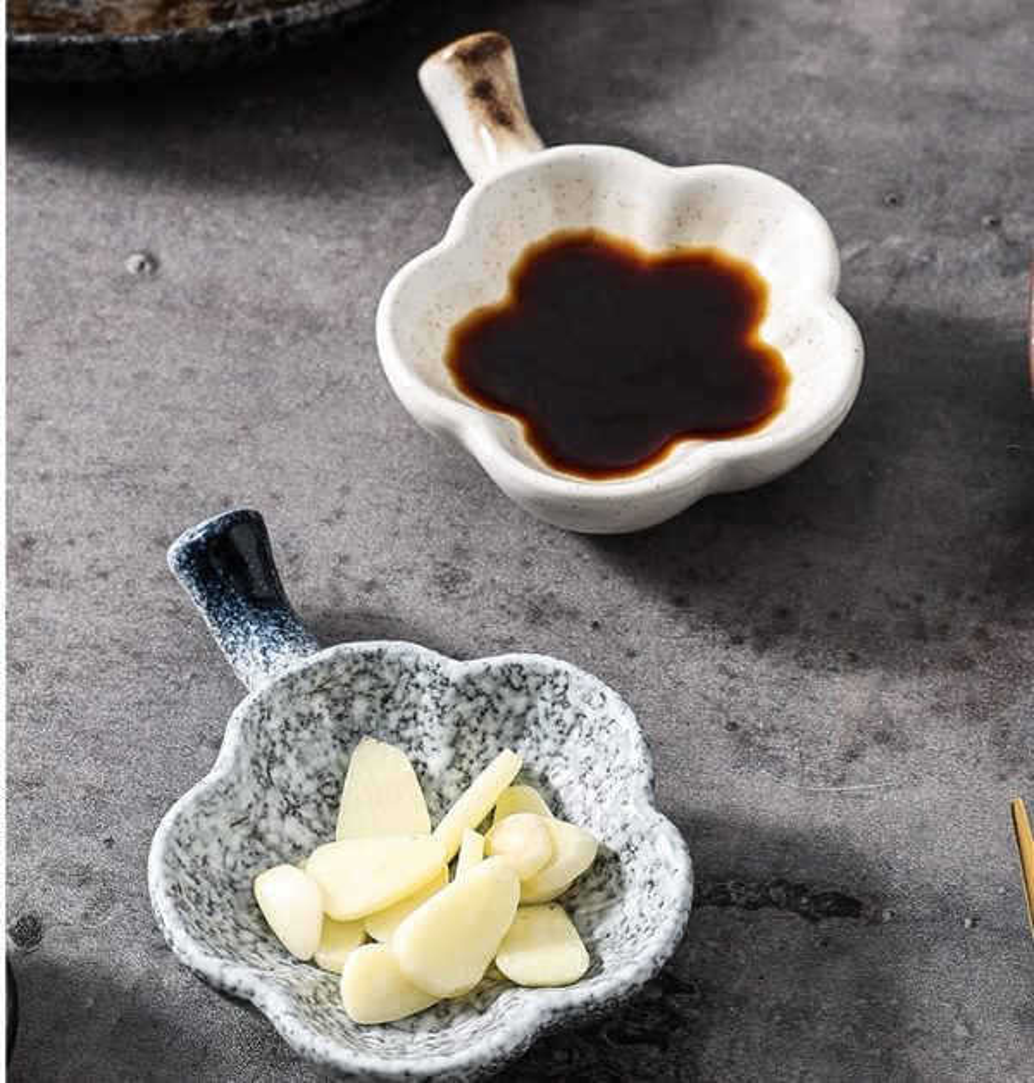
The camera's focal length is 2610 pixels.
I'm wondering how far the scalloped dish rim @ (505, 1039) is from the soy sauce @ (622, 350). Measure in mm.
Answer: Roughly 173 mm.
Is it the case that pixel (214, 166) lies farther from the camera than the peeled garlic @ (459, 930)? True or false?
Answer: True.
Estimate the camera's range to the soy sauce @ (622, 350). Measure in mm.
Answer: Roughly 549 mm.
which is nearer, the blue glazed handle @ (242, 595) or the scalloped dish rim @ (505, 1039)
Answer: The scalloped dish rim.
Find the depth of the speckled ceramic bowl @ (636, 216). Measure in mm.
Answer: Roughly 569 mm.
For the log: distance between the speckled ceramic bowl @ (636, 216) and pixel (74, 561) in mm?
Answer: Roughly 142 mm.
